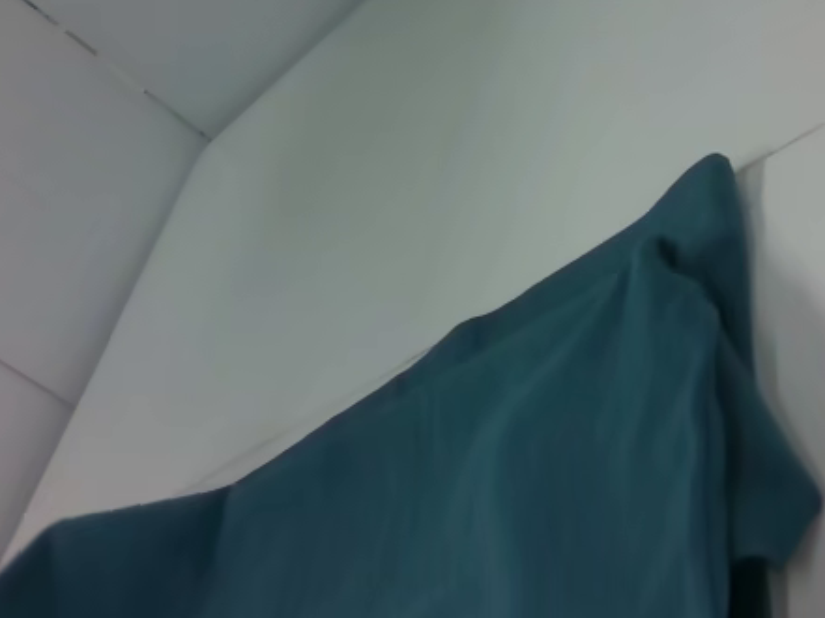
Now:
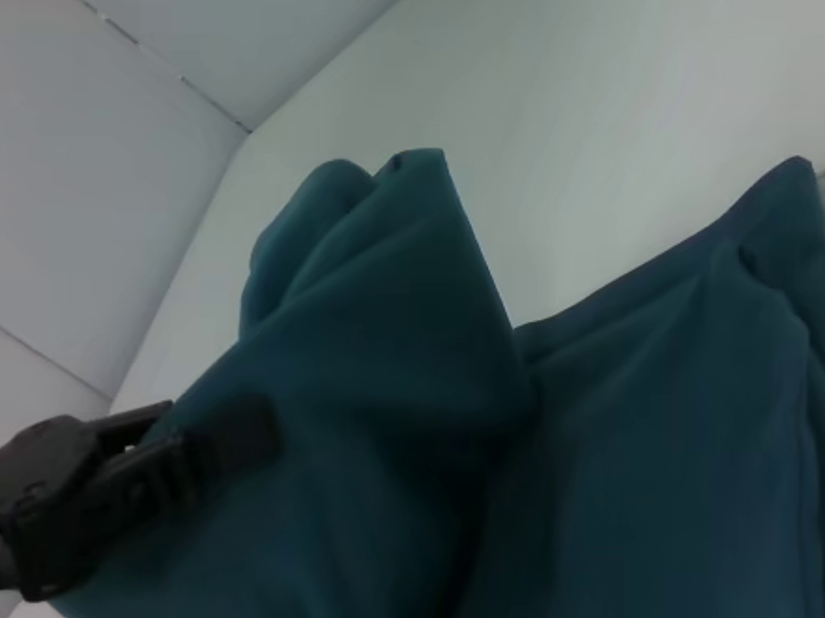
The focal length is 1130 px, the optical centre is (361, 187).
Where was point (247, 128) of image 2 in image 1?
[208, 137]
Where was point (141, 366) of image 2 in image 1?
[101, 374]
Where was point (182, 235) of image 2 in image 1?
[142, 244]
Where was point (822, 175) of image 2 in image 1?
[739, 171]
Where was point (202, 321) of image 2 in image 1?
[162, 327]
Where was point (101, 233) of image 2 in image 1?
[62, 242]
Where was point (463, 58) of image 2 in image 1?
[414, 67]
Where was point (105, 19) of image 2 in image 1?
[64, 31]
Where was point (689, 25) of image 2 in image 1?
[623, 32]
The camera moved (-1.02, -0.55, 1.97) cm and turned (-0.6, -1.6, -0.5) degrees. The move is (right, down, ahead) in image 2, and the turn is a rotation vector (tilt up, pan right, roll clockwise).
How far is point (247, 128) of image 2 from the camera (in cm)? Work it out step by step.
Match in image 1: (208, 137)
Lens distortion: small
Without the rotation = (208, 137) rotated by (0.6, 1.6, 0.5) degrees = (240, 124)
Parallax in x = 240 - 247 = -7 px, too small to triangulate
Depth: about 135.9 cm
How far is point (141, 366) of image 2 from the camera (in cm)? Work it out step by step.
Match in image 1: (101, 374)
Lens distortion: small
Without the rotation = (101, 374) rotated by (0.6, 1.6, 0.5) degrees = (133, 359)
Parallax in x = 133 - 141 = -8 px, too small to triangulate
Depth: about 109.2 cm
